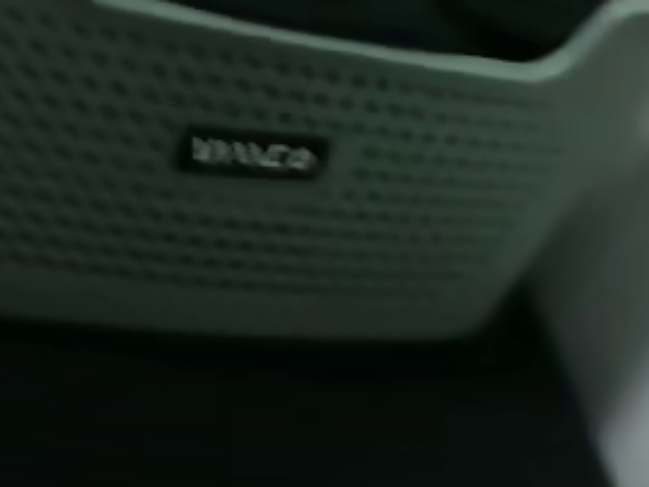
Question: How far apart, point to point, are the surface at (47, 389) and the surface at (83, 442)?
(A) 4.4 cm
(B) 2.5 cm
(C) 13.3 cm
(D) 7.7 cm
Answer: (B)

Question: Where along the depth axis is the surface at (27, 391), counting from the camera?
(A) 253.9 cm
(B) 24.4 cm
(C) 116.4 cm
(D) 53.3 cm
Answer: (D)

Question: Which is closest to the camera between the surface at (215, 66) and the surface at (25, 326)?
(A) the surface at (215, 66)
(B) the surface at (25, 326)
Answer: (A)

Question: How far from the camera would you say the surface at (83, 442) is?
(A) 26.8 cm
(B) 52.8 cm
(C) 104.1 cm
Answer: (B)

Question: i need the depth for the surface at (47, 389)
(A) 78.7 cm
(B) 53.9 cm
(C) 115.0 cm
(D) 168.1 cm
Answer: (B)

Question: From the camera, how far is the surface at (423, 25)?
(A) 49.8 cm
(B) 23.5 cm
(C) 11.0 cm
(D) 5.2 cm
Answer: (A)

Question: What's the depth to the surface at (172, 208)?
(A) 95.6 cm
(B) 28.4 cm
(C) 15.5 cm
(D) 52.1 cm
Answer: (D)

